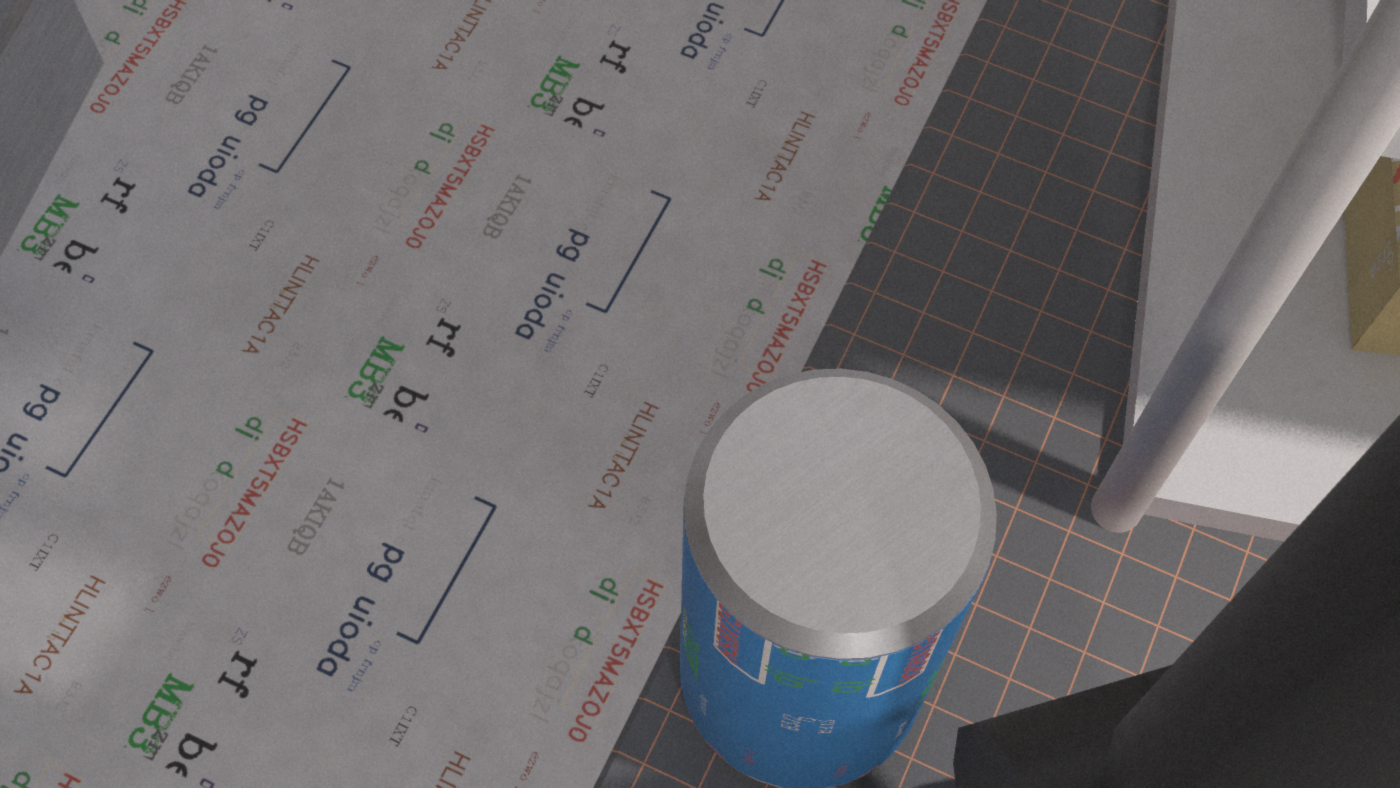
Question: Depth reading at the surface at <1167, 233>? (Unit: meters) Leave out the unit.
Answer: 0.517

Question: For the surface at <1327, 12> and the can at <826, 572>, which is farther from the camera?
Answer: surface at <1327, 12>

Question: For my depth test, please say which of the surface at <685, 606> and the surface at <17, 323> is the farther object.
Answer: surface at <17, 323>

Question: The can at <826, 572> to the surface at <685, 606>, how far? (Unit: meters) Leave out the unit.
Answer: 0.056

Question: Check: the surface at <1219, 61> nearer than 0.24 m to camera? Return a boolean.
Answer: False

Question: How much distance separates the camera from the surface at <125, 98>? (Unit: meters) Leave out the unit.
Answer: 1.375

